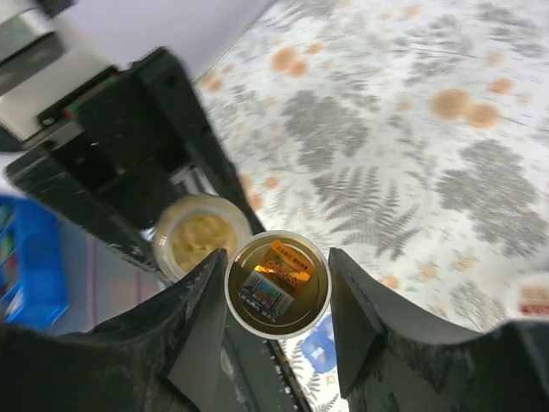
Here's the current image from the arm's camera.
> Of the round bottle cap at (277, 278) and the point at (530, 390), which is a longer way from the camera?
the round bottle cap at (277, 278)
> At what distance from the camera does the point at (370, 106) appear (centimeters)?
about 48.9 cm
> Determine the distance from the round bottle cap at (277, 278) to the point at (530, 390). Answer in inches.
about 4.2 in
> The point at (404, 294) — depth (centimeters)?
about 39.8 cm
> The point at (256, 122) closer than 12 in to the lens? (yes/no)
no
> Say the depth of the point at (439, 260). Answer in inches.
about 15.3 in
